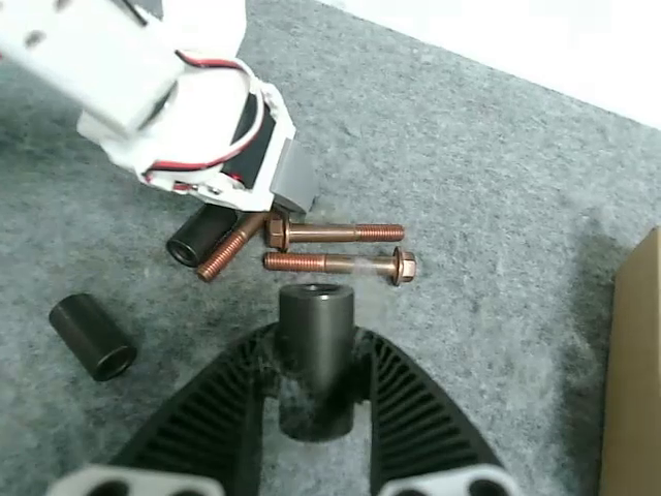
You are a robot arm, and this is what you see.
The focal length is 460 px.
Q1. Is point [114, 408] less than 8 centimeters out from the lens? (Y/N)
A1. N

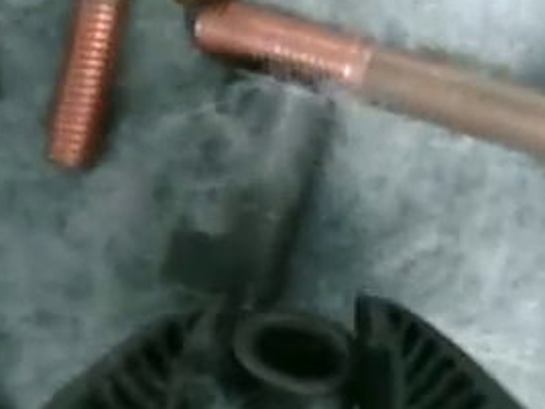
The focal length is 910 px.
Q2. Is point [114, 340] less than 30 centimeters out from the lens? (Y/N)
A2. Y

